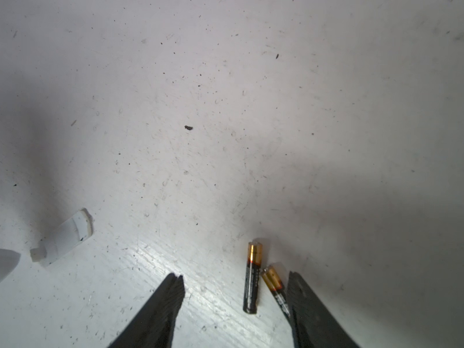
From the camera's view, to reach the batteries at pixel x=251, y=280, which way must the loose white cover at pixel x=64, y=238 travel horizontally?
Right
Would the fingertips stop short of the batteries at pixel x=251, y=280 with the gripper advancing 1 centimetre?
Yes
